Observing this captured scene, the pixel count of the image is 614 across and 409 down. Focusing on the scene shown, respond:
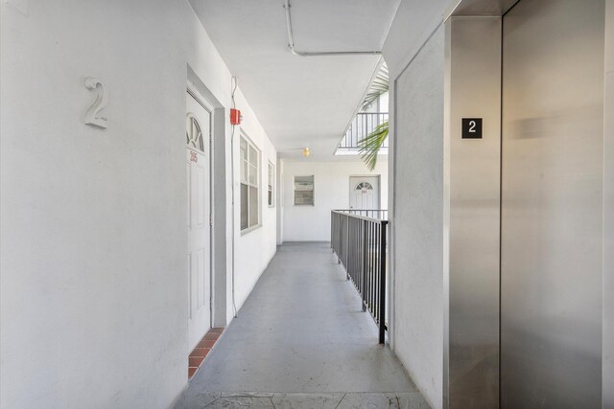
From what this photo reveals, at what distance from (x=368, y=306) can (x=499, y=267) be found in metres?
1.71

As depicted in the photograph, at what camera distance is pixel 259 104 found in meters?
3.86

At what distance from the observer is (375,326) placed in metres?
2.80

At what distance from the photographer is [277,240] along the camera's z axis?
326 inches

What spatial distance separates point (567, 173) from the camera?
105 centimetres

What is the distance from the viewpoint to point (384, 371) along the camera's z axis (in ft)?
6.68

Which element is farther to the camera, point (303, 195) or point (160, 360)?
point (303, 195)

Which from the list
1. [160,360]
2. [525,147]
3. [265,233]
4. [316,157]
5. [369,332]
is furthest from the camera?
[316,157]

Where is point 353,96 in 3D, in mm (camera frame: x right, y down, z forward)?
(557, -1298, 3613)

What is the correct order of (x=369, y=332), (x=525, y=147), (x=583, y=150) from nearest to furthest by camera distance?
(x=583, y=150) → (x=525, y=147) → (x=369, y=332)

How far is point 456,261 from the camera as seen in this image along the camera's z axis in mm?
1390

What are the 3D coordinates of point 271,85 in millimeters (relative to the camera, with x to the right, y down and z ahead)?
(-376, -1278, 3240)

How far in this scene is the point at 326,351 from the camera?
2.31m

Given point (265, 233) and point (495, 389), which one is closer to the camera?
point (495, 389)

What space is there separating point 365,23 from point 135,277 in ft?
7.01

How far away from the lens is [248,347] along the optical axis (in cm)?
237

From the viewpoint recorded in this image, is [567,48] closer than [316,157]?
Yes

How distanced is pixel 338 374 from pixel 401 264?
846 millimetres

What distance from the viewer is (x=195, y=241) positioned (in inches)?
92.2

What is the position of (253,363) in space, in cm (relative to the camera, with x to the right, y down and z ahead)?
(-38, 113, 213)

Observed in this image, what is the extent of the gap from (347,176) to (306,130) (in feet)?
13.0

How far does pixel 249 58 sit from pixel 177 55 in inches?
40.7

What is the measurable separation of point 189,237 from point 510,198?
2003 mm
